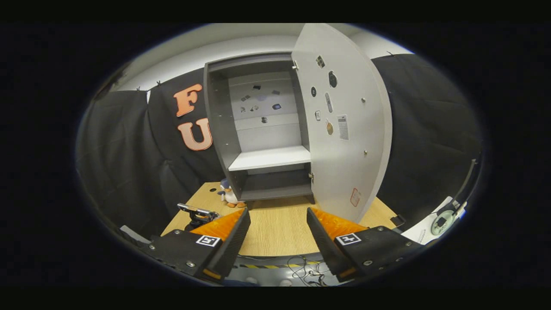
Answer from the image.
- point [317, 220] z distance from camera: 112 mm
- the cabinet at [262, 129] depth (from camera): 794 mm
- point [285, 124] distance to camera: 790 mm
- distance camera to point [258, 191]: 696 mm
